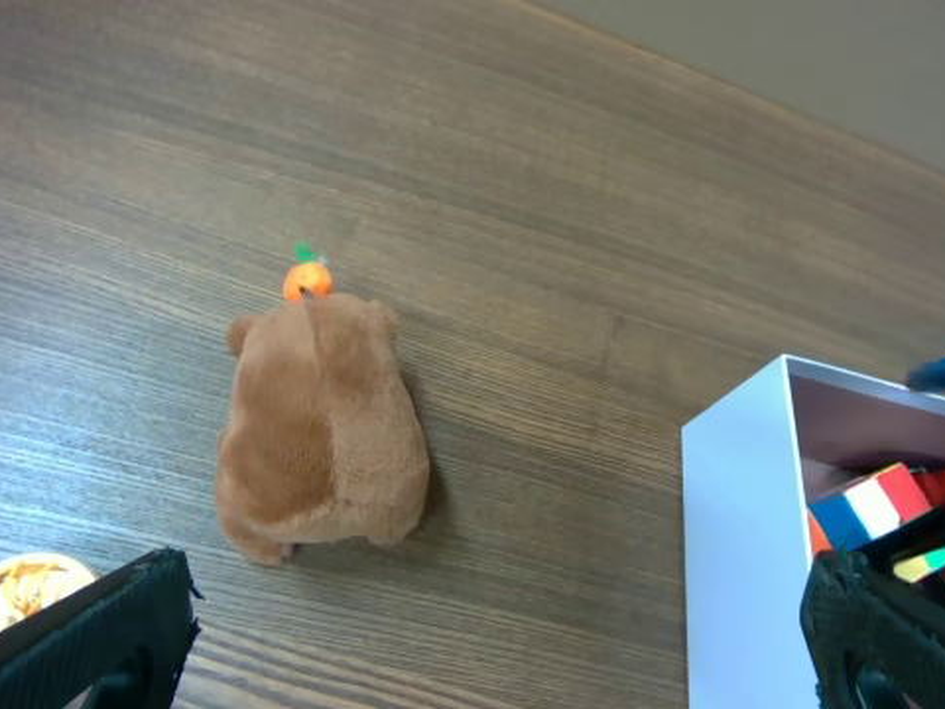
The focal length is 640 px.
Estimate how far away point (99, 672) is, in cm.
7.4
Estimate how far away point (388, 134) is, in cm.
41.0
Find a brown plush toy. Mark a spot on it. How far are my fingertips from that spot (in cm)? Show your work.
Where the fingertips would meet: at (495, 582), depth ~ 9.5 cm
Brown plush toy: at (323, 475), depth ~ 22.0 cm
Ahead = object depth - fingertip depth = 22.0 - 9.5 = 12.5 cm
Right of the fingertips ~ -6.0 cm
Down from the fingertips ~ 0.7 cm
Total distance = sqrt(ahead**2 + right**2 + down**2) = sqrt(12.5**2 + (-6.0)**2 + 0.7**2) = 13.9 cm
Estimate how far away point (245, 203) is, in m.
0.356
